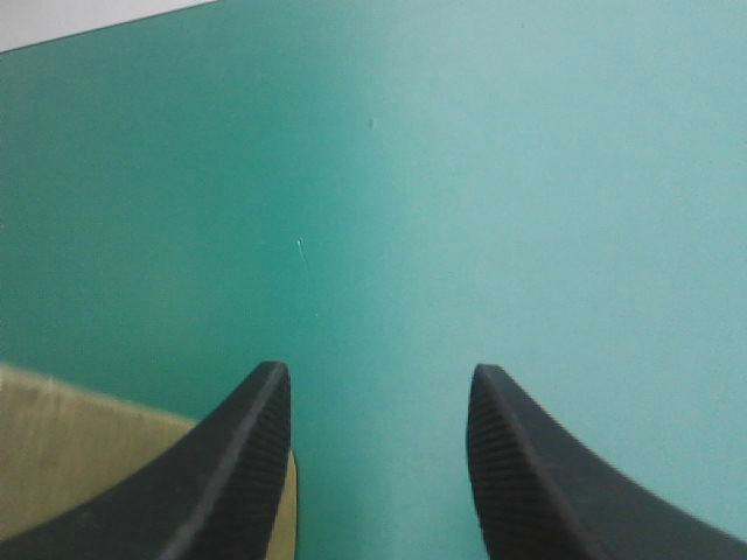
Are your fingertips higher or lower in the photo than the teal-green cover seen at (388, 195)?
In the photo, the fingertips appear lower than the teal-green cover seen at (388, 195).
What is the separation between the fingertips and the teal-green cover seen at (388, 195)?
That's about 8.8 inches.
